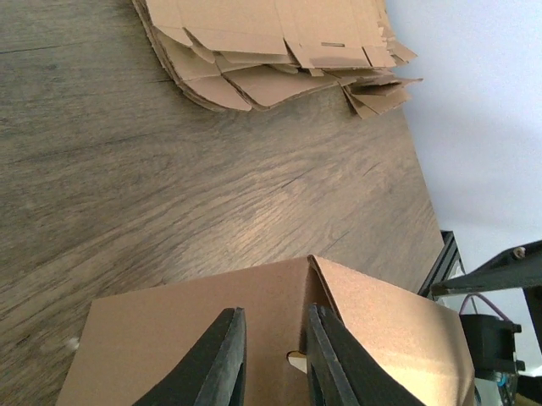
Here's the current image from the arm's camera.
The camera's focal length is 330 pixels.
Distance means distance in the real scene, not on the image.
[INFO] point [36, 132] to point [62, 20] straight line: 9.3 cm.
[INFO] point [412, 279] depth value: 60.1 cm.
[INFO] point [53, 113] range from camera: 23.7 cm.
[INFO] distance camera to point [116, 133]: 26.6 cm.
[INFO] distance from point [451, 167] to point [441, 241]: 16.3 cm.
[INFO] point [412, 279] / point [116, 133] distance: 54.2 cm.
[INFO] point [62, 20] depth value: 25.0 cm.
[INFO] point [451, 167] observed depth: 71.8 cm.
